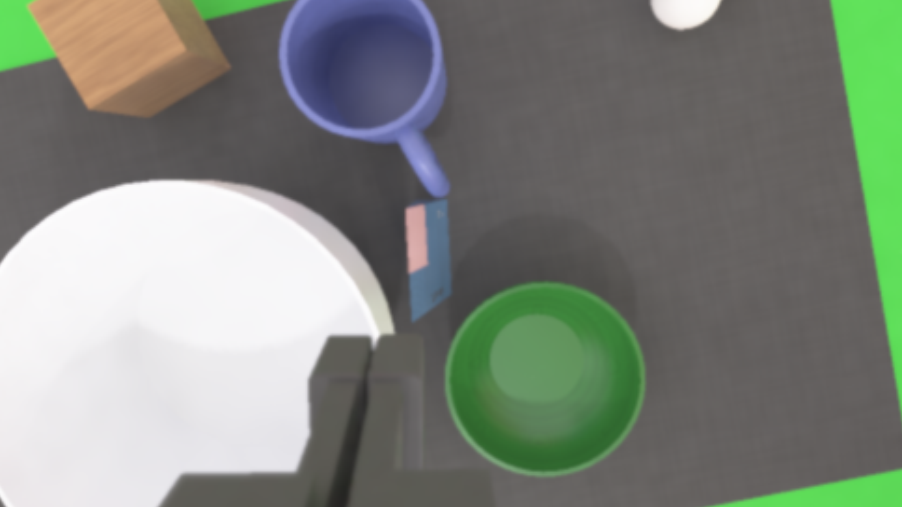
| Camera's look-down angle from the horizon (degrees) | 81 |
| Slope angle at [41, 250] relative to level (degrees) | 89 |
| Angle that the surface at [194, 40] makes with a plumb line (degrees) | 0 |
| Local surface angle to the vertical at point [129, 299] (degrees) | 26 |
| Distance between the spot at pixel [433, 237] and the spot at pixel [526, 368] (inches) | 3.9 |
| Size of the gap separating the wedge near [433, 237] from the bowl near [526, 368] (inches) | 0.7 |
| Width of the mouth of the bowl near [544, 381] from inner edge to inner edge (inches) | 4.0 |
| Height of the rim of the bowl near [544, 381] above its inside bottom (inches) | 1.3 |
